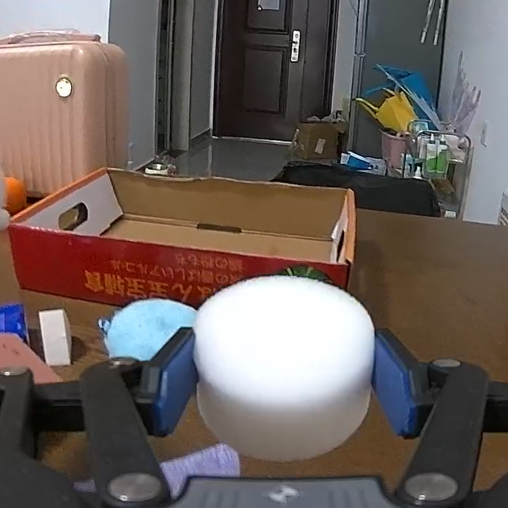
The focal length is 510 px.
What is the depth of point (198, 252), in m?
0.410
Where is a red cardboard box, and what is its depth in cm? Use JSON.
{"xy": [146, 246], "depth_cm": 41.5}
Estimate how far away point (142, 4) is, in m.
3.056
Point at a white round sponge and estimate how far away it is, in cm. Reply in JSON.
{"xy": [282, 347], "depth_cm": 12.5}
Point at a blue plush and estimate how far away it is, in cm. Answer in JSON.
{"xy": [142, 326], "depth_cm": 35.3}
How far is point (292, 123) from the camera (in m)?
4.913
